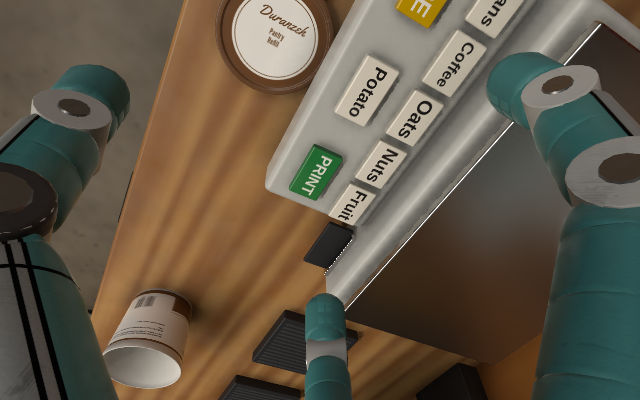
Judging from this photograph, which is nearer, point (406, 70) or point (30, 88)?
point (406, 70)

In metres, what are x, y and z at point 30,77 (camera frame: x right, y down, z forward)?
(-0.968, -0.410, 1.292)

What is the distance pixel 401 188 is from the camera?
1.361 ft

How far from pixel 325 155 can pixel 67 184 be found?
318 millimetres

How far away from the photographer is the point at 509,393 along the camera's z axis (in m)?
0.69

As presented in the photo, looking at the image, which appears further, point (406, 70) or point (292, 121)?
point (292, 121)

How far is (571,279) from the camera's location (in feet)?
0.20

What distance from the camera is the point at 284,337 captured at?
2.150 feet

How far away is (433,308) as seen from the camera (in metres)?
0.45

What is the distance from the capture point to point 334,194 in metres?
0.43

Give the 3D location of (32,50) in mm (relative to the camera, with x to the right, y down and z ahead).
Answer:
(-923, -480, 1241)

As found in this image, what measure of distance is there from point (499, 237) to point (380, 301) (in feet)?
0.48

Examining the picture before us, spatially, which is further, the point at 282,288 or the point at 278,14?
the point at 282,288

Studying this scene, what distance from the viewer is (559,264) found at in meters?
0.06

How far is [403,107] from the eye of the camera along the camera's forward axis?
36.1 cm

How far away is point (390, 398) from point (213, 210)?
0.60 metres

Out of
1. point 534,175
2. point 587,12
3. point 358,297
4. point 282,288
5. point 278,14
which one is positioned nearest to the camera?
point 587,12

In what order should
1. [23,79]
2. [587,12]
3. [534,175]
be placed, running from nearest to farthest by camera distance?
[587,12]
[534,175]
[23,79]

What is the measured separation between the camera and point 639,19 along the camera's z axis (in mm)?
385

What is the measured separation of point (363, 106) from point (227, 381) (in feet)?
2.14

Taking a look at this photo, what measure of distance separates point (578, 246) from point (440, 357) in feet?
2.51

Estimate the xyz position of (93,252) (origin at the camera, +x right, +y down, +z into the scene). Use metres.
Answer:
(-1.042, 0.241, 1.777)

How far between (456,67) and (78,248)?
1903 millimetres
